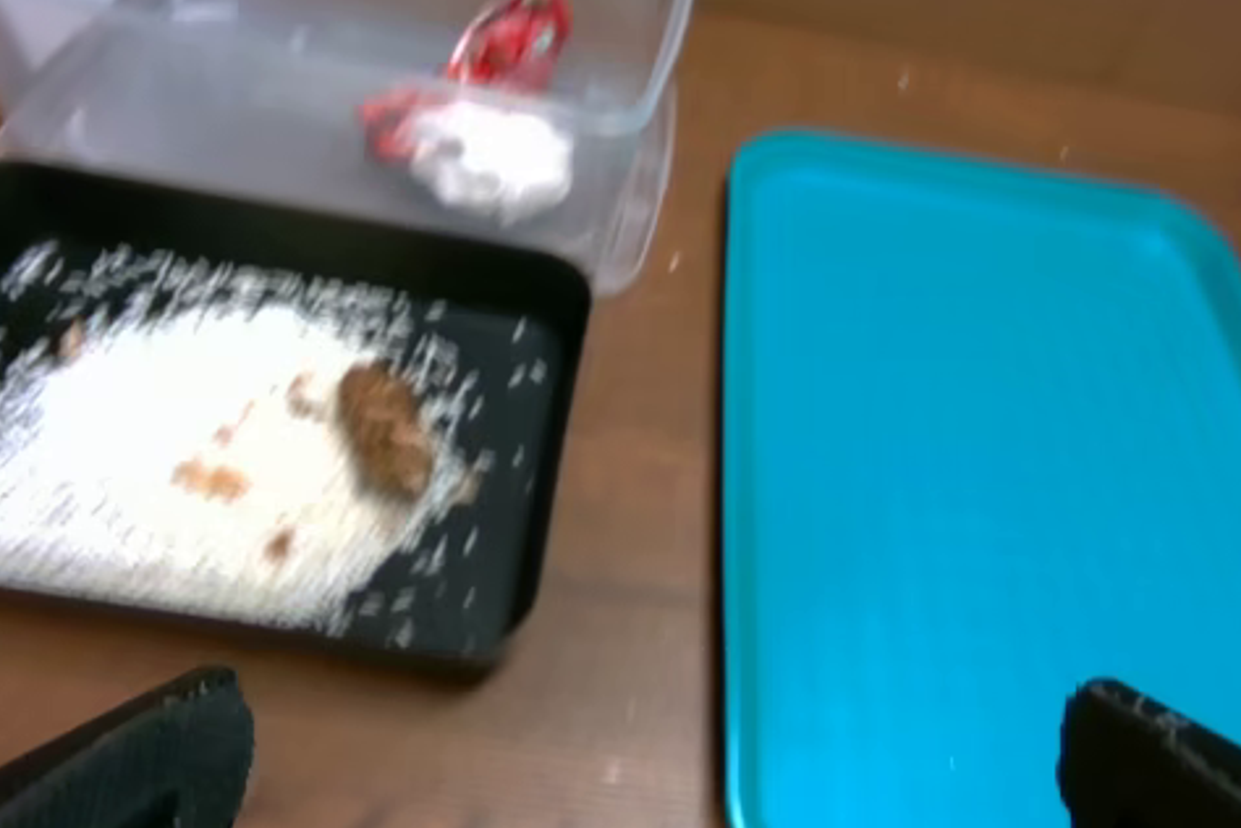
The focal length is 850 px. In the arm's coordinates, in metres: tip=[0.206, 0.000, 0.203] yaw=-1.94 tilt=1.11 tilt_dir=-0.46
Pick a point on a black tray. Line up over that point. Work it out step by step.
Black tray: at (14, 208)
Spot straight below the gripper: below the image
Offset right in the image: about -0.251 m
Offset up in the image: about 0.258 m
Image right, in the arm's axes = (cos(yaw), sin(yaw)) = (cos(-1.94), sin(-1.94)) = (-0.361, -0.933)
Image up, in the arm's axes = (-sin(yaw), cos(yaw)) = (0.933, -0.361)
Move = offset right * image right + offset up * image up = -0.251 * (-0.361, -0.933) + 0.258 * (0.933, -0.361) = (0.331, 0.141) m
Goal = tip + move = (0.206, 0.000) + (0.331, 0.141) = (0.537, 0.141) m
Distance to move = sqrt(0.331^2 + 0.141^2) = 0.360 m
Already lined up (within 0.02 m)? 0.360 >= 0.02, so no
